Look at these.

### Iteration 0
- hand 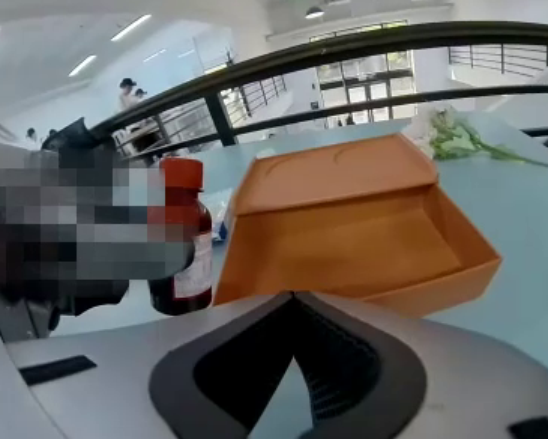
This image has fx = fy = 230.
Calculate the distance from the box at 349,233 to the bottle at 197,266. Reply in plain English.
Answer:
18.9 cm or so.
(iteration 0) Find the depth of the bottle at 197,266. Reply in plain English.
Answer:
I'd estimate 14.6 cm.

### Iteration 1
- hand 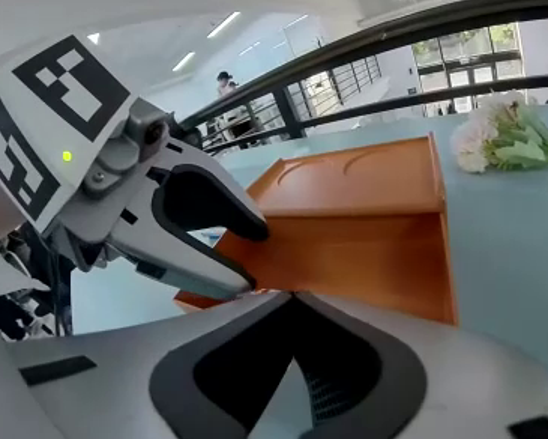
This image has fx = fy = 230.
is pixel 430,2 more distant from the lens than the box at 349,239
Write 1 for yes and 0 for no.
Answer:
1
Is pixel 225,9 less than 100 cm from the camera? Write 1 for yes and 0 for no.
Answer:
0
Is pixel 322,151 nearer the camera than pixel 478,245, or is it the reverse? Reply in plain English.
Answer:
pixel 478,245
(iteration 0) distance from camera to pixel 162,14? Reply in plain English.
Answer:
Depth: 224.2 cm.

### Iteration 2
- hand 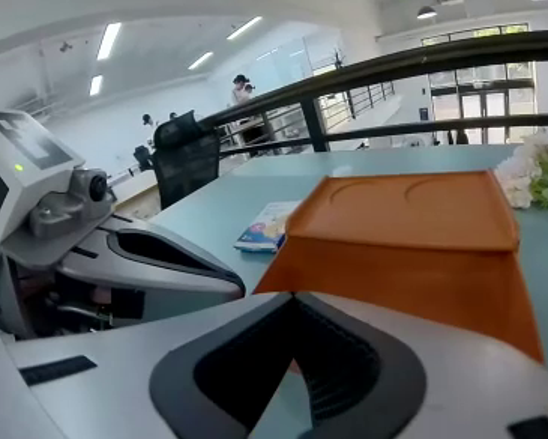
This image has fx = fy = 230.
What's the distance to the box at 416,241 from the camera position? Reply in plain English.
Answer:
The depth is 19.3 cm.
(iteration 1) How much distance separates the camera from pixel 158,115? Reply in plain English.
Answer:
Roughly 12.8 cm.
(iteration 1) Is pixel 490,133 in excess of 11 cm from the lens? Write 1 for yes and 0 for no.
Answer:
1
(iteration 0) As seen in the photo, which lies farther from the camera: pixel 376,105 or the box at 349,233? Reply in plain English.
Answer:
Probably pixel 376,105.
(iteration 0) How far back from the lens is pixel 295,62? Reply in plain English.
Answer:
Close to 58.7 cm.
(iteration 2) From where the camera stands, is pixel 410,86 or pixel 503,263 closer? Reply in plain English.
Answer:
Going with pixel 503,263.
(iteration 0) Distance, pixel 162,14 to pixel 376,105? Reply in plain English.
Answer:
Estimated: 347.8 cm.
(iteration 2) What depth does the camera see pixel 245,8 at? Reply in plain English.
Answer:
Roughly 221.8 cm.
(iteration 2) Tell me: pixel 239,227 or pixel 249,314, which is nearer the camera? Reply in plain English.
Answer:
Pixel 249,314 is nearer the lens.
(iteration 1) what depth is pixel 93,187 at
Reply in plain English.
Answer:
Maybe 10.5 cm.
